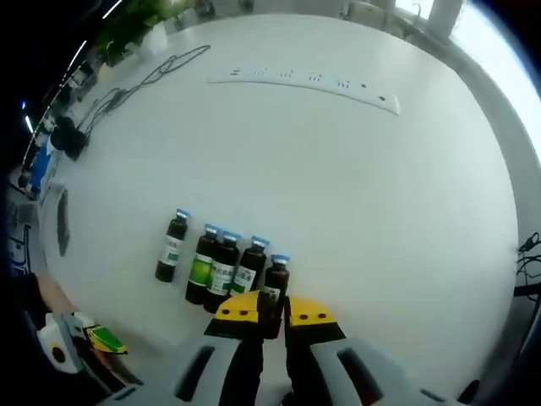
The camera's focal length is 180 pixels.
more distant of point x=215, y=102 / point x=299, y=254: point x=215, y=102
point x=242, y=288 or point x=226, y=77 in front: point x=242, y=288
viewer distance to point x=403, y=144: 16.8 centimetres
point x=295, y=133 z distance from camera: 17.5 centimetres
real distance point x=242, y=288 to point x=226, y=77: 28.9 centimetres
